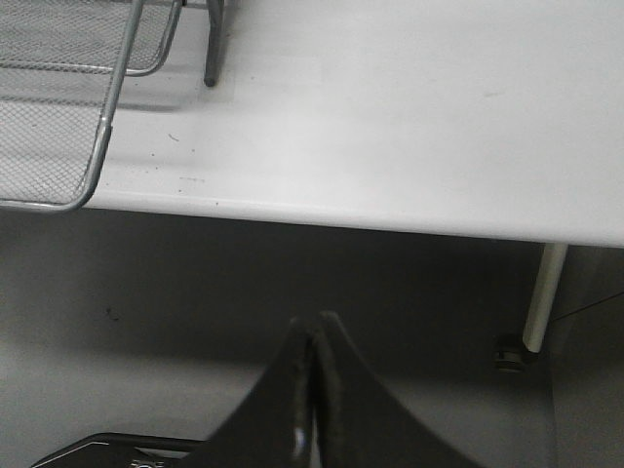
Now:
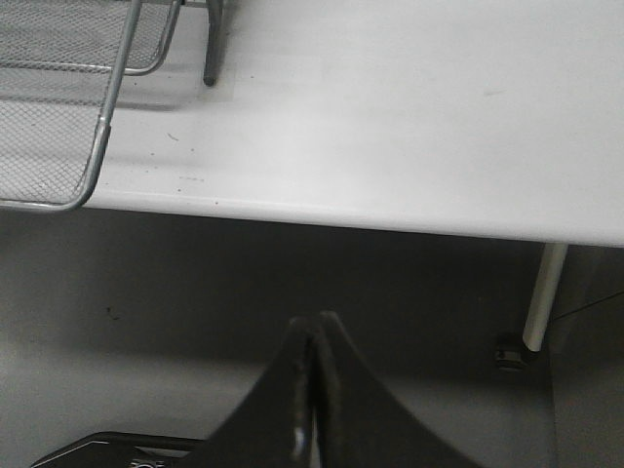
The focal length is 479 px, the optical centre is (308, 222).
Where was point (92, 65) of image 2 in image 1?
[93, 66]
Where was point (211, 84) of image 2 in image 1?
[211, 85]
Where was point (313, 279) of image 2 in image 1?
[313, 280]
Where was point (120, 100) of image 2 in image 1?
[121, 101]
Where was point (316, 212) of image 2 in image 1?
[316, 212]
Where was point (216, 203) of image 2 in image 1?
[217, 203]
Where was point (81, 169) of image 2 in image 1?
[82, 169]
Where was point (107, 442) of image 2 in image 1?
[107, 443]
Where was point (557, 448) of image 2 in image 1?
[557, 450]
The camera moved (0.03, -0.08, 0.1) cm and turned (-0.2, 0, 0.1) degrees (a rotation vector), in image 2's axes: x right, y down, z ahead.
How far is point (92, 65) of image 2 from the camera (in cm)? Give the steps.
Same point in image 1: (93, 66)
Lens distortion: small
Corrected for the turn = (93, 66) rotated by (0.2, 0, -0.1) degrees = (92, 65)
Shift in x = 92 - 92 = 0 px, too small to triangulate
Depth by eye ≈ 37.1 cm
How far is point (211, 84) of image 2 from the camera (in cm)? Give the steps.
Same point in image 1: (211, 85)
Lens distortion: small
Corrected for the turn = (211, 85) rotated by (0.2, 0, -0.1) degrees = (211, 83)
Shift in y = 83 - 84 = -1 px, too small to triangulate
Depth by eye ≈ 41.7 cm
